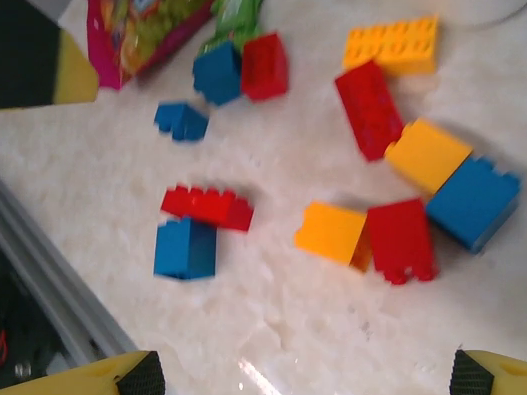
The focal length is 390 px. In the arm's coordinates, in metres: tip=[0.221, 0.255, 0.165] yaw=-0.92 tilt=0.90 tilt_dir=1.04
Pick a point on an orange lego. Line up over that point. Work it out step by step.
Orange lego: pixel (333, 233)
Where the gripper would land: (421, 369)
Offset right in the picture ≈ -0.037 m
Offset up in the picture ≈ 0.076 m
Picture right, in the arm's axes = (cos(yaw), sin(yaw)) = (cos(-0.92), sin(-0.92)) = (0.606, -0.796)
Picture up, in the arm's axes = (-sin(yaw), cos(yaw)) = (0.796, 0.606)
Move = offset right × picture right + offset up × picture up = -0.037 × (0.606, -0.796) + 0.076 × (0.796, 0.606) = (0.038, 0.076) m
Target = tip + move = (0.221, 0.255) + (0.038, 0.076) = (0.259, 0.331) m
Distance to move = √(0.038² + 0.076²) = 0.085 m
Already lined up (within 0.02 m)? 0.085 ≥ 0.02, so no
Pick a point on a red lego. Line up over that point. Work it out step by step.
Red lego: pixel (367, 100)
Where the gripper would land: (421, 369)
Offset right in the picture ≈ -0.013 m
Offset up in the picture ≈ 0.168 m
Picture right, in the arm's axes = (cos(yaw), sin(yaw)) = (cos(-0.92), sin(-0.92)) = (0.606, -0.796)
Picture up, in the arm's axes = (-sin(yaw), cos(yaw)) = (0.796, 0.606)
Move = offset right × picture right + offset up × picture up = -0.013 × (0.606, -0.796) + 0.168 × (0.796, 0.606) = (0.126, 0.112) m
Target = tip + move = (0.221, 0.255) + (0.126, 0.112) = (0.347, 0.367) m
Distance to move = √(0.126² + 0.112²) = 0.169 m
Already lined up (within 0.02 m)? 0.169 ≥ 0.02, so no
